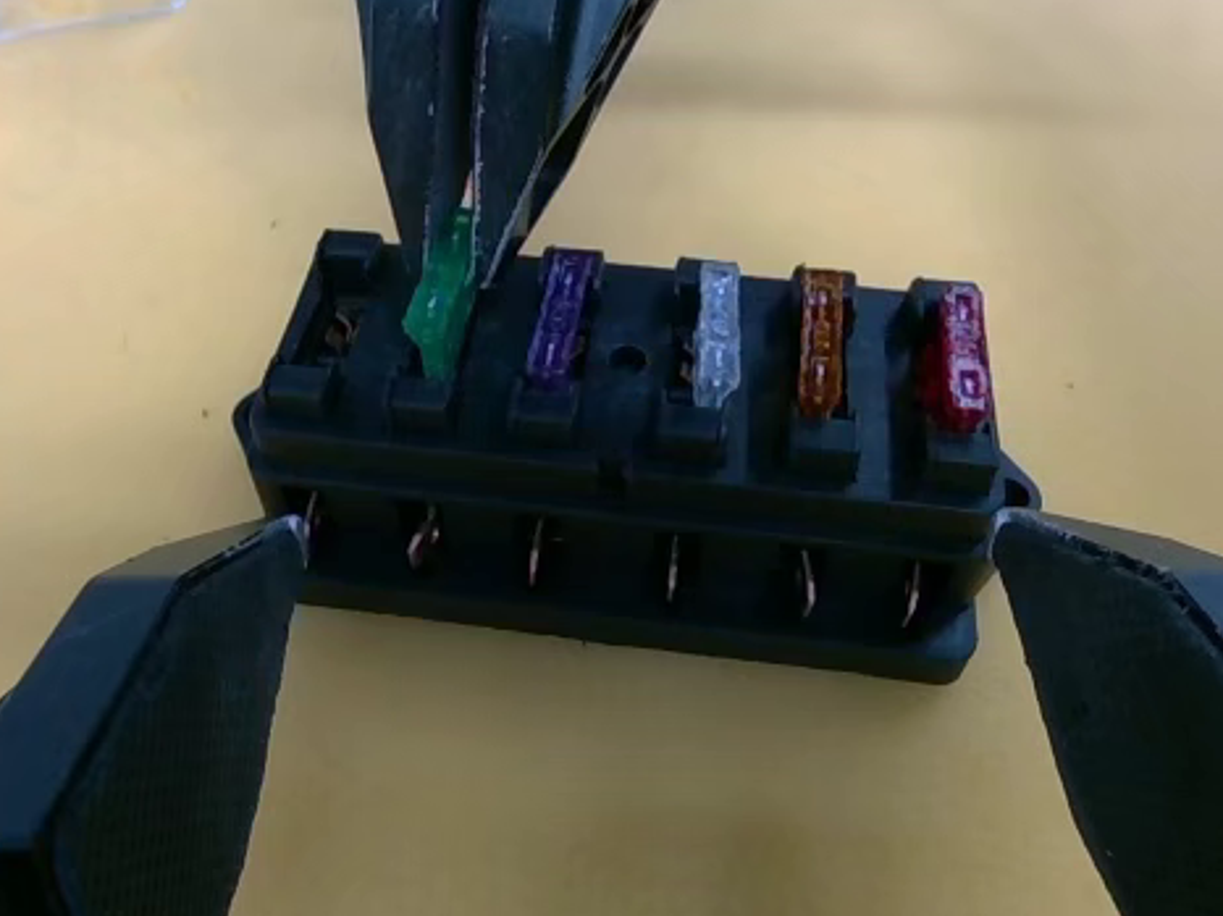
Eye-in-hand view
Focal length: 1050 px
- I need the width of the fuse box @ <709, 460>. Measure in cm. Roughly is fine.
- 5 cm, roughly.
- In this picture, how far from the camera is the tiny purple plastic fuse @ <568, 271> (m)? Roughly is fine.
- Roughly 0.13 m from the viewpoint.
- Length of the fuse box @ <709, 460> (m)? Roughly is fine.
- Roughly 0.11 m.
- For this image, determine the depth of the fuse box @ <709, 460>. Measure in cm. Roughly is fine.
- Estimated at 12 cm.
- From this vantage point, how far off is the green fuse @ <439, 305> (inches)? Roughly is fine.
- Approximately 5 in.
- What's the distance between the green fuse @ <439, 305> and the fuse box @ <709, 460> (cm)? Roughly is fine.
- About 4 cm.
